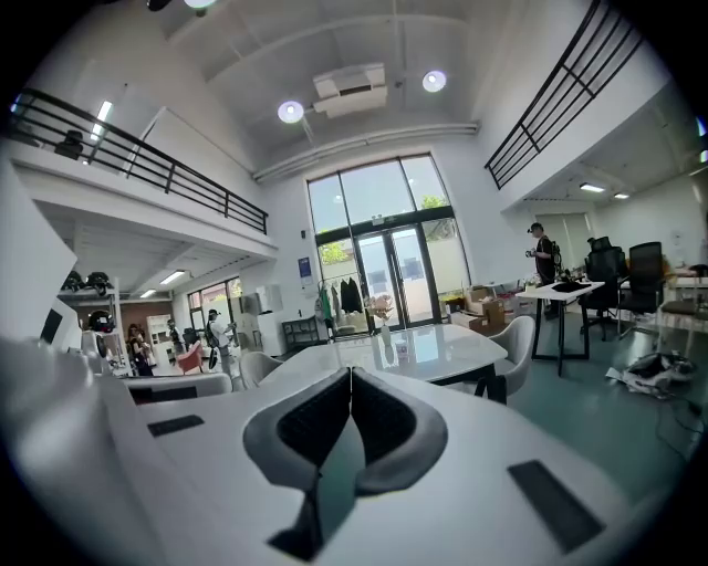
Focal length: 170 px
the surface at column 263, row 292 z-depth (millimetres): 3611
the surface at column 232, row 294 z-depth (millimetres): 4324
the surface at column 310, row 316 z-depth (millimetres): 3580
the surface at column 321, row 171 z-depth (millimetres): 3814
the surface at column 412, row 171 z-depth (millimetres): 3682
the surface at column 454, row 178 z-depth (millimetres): 3214
